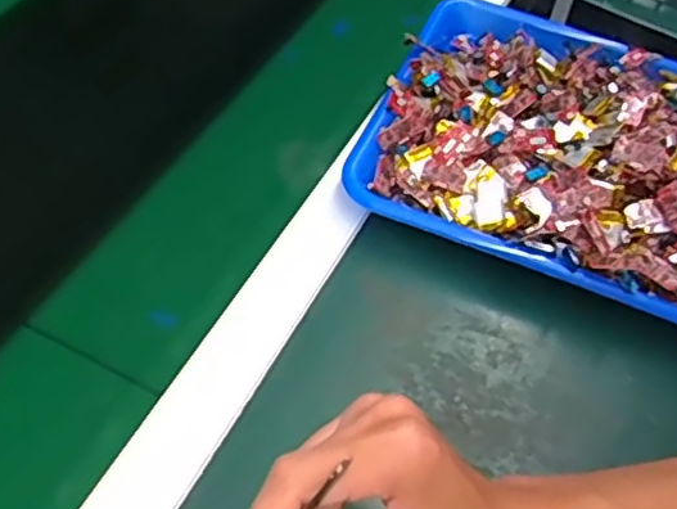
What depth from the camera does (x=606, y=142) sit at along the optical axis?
1.703 feet

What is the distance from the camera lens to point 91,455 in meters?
0.425

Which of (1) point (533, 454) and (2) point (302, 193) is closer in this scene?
(1) point (533, 454)

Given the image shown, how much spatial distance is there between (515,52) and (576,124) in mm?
69

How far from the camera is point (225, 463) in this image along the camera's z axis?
41.8 cm

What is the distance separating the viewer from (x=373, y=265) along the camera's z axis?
1.644ft

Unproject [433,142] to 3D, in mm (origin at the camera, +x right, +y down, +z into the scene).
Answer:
(64, -75, 533)

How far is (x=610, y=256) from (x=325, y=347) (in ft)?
0.578

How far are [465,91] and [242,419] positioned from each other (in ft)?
0.905

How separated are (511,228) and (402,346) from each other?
10.3 cm

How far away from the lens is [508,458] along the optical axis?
434mm

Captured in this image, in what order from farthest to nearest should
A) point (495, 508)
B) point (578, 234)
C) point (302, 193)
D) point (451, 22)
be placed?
point (451, 22) > point (302, 193) > point (578, 234) > point (495, 508)

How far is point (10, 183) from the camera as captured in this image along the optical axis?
3.595ft

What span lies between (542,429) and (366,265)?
142mm

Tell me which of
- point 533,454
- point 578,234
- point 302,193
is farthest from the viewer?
point 302,193

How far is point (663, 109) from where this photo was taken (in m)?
0.534

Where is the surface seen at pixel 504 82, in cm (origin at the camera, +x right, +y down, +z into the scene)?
(12.1, -12.6, 58.1)

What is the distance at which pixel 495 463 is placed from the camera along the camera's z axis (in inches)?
16.98

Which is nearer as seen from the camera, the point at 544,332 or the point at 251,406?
the point at 251,406

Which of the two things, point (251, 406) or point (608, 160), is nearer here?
point (251, 406)

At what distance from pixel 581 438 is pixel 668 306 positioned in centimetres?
9.5

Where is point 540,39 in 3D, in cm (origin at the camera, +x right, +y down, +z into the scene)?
(16.0, -17.1, 63.0)

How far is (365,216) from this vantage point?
50.3cm
